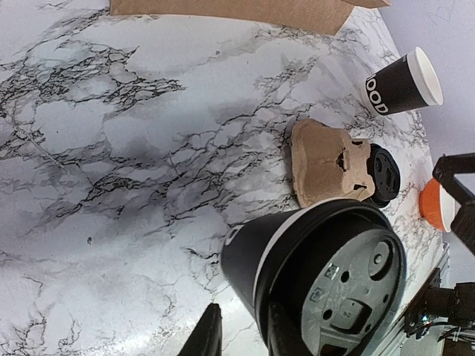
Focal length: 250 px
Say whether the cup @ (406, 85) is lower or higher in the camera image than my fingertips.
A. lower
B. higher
B.
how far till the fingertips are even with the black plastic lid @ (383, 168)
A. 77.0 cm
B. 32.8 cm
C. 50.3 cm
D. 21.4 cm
D.
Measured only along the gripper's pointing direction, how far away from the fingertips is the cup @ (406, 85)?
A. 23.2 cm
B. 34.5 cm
A.
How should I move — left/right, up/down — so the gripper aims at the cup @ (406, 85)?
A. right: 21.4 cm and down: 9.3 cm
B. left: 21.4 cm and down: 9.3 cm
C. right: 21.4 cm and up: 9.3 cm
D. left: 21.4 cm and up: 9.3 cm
C.
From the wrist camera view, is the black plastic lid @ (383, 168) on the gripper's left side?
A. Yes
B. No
B.
